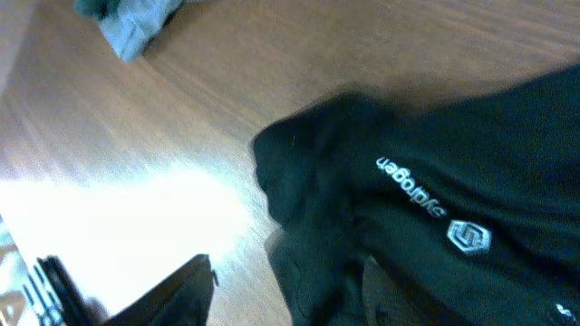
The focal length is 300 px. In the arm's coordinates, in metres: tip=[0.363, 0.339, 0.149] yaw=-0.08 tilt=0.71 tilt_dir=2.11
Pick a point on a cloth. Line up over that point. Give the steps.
Cloth: pixel (436, 193)
Going straight down, the gripper lands at: (375, 229)
Offset right in the picture ≈ 0.045 m
Offset up in the picture ≈ 0.028 m
Picture right, in the arm's axes = (cos(yaw), sin(yaw)) = (cos(-0.08), sin(-0.08)) = (0.997, -0.080)
Picture up, in the arm's axes = (-sin(yaw), cos(yaw)) = (0.080, 0.997)
Move = offset right * picture right + offset up * picture up = 0.045 * (0.997, -0.080) + 0.028 * (0.080, 0.997) = (0.047, 0.024) m
New position = tip + move = (0.363, 0.339) + (0.047, 0.024) = (0.410, 0.363) m
Distance to move = sqrt(0.047^2 + 0.024^2) = 0.053 m
Lined up before moving (within 0.02 m)? 0.053 >= 0.02, so no
